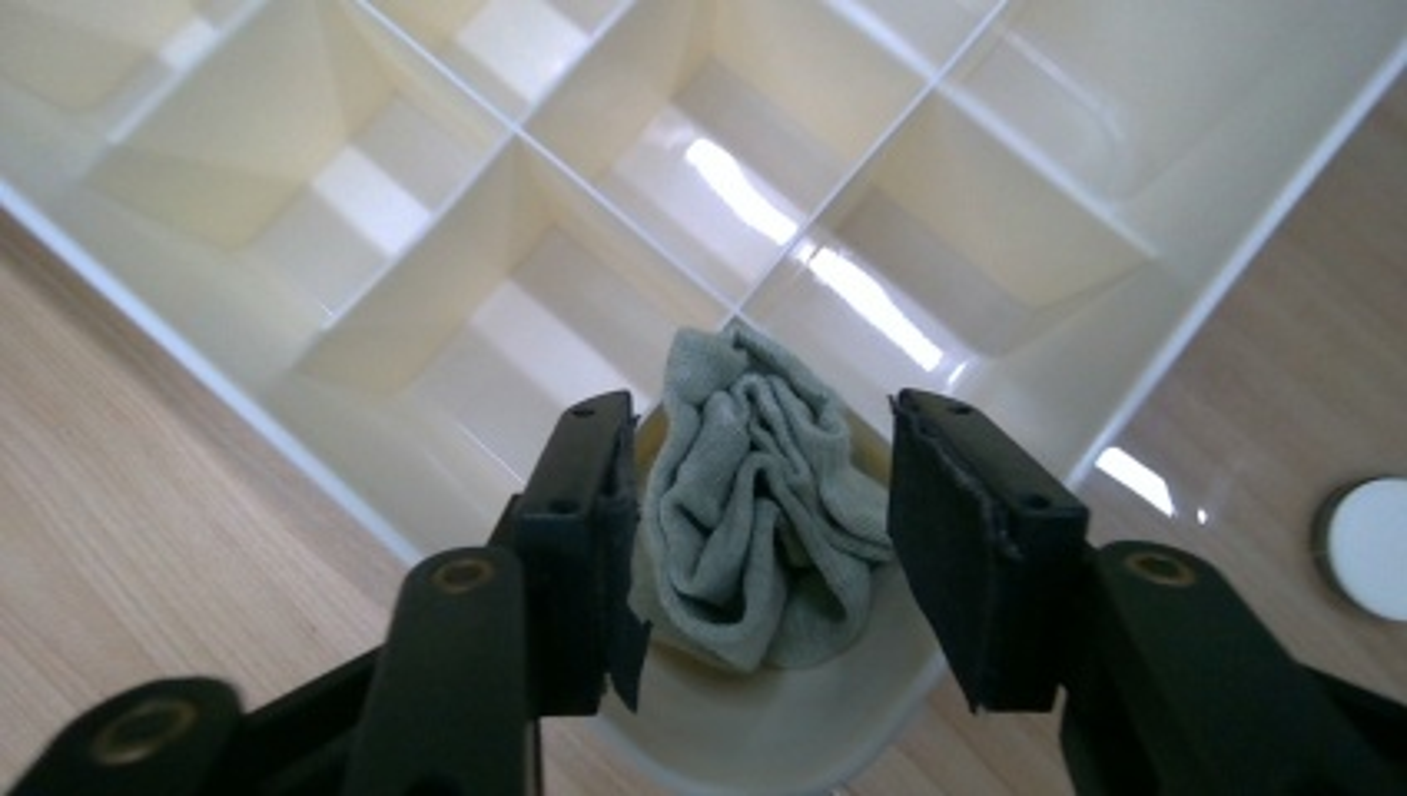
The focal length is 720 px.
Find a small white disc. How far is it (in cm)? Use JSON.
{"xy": [1365, 548], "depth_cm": 17.9}
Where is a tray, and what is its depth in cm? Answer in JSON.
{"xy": [300, 250], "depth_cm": 18.6}
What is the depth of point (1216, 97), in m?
0.167
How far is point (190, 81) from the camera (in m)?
0.143
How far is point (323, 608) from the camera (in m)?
0.178
